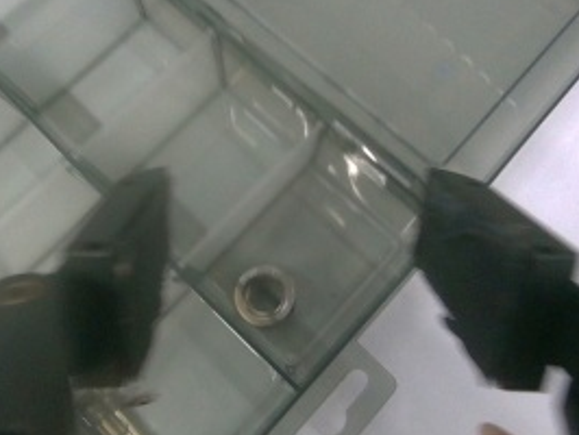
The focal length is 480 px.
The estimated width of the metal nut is 0.8 inches.
